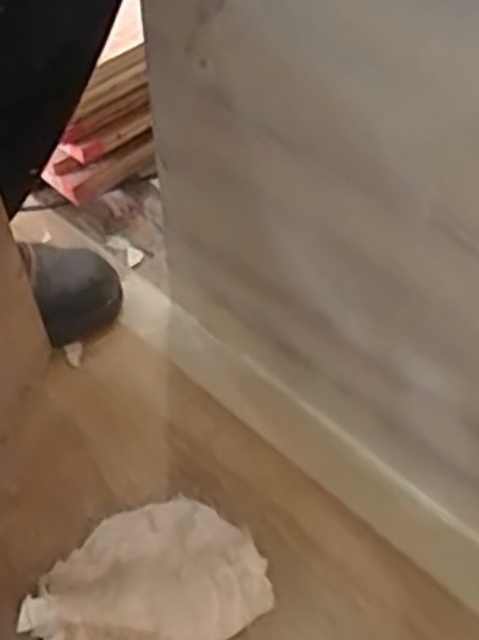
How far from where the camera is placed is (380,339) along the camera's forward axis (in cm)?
57.5

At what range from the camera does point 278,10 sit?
468 mm

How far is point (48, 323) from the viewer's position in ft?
2.347

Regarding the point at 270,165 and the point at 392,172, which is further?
the point at 270,165

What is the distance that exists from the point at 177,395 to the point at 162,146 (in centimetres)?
21.1

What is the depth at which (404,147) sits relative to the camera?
45.2 centimetres

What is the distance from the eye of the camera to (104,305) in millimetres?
738

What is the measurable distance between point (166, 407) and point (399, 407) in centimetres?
19.9

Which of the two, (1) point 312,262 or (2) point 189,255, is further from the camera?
(2) point 189,255

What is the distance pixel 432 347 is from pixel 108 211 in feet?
1.615

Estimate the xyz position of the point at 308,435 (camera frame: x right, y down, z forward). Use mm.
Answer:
(56, 95, 704)

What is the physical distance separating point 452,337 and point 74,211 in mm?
526

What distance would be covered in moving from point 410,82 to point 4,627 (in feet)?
1.468

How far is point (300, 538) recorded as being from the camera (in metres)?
0.635

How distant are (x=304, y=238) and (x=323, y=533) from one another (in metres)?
0.225

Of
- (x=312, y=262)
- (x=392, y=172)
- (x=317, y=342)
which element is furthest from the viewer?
(x=317, y=342)

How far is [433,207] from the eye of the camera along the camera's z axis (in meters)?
0.466

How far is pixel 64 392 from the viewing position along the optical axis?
0.718m

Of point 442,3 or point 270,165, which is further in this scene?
point 270,165

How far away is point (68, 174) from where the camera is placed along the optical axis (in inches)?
33.17

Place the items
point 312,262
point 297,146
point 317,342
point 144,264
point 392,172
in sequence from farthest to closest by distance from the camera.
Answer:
1. point 144,264
2. point 317,342
3. point 312,262
4. point 297,146
5. point 392,172

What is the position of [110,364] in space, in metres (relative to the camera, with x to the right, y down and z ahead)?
(-0.113, 0.038, 0.733)

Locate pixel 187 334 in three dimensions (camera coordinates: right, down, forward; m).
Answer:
(-0.049, 0.013, 0.765)
